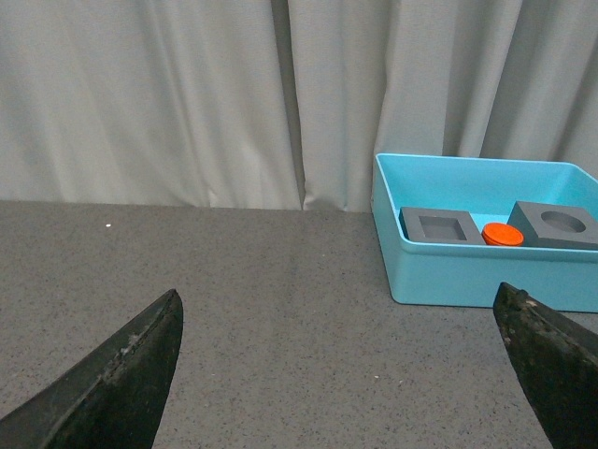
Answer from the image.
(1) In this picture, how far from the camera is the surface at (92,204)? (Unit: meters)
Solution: 0.653
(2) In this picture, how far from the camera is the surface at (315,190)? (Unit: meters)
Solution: 0.614
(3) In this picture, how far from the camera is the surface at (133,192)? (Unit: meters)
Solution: 0.643
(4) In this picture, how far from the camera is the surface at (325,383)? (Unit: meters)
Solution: 0.376
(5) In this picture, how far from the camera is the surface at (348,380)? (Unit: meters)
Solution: 0.379
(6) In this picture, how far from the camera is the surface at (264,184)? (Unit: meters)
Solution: 0.632
